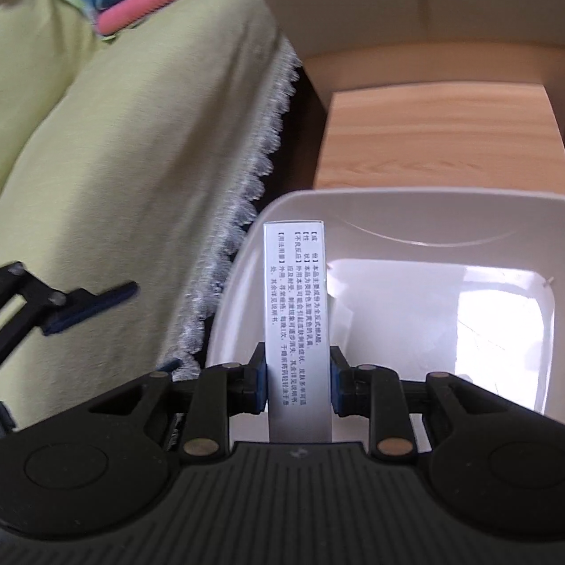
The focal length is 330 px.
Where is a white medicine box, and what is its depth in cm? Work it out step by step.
Location: (297, 307)
Endpoints: (264, 333), (328, 330)
Size in the image = sqrt((328 - 264)^2 + (333 - 330)^2) = 64 px
True size ≈ 2.3 cm
Depth = focal length * true size / size in the image = 330 * 2.3 / 64 = 11.9 cm
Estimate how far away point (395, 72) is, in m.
0.39
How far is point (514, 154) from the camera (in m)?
0.31
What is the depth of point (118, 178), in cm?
32.6
